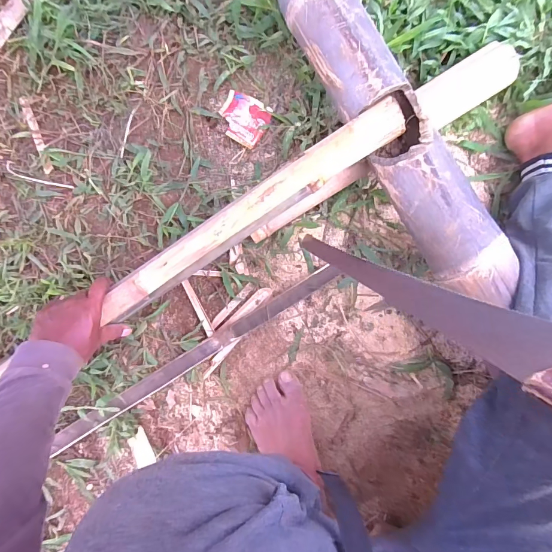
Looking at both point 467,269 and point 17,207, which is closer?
point 467,269

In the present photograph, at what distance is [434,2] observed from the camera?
596 millimetres

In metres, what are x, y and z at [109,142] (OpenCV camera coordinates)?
(-0.306, -0.245, 0.651)

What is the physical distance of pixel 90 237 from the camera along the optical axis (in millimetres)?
629

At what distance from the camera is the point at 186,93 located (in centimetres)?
63.7

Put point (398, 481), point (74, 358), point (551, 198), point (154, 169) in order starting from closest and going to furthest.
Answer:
point (74, 358), point (551, 198), point (398, 481), point (154, 169)

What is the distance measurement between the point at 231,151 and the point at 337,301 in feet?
1.066

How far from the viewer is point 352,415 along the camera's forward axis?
1.891 ft

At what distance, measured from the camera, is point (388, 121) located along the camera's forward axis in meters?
0.460

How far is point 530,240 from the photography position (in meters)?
0.490

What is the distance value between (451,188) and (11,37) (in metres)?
0.860

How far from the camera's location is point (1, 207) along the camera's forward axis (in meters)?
0.654

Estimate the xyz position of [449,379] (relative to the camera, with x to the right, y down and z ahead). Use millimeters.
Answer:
(268, 160, 548)

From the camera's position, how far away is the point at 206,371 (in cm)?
60.0

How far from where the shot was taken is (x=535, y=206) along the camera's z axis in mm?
502

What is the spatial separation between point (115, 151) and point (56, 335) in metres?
0.359

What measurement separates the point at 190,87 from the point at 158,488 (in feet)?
2.062

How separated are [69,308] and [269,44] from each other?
539 millimetres

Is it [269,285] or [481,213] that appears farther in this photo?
[269,285]

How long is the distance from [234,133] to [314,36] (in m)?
0.203

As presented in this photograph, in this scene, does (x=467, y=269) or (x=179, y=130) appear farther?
(x=179, y=130)

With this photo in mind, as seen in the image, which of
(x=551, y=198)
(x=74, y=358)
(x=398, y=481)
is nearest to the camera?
(x=74, y=358)

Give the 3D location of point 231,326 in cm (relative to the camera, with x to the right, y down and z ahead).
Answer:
(-7.3, 8.4, 59.1)
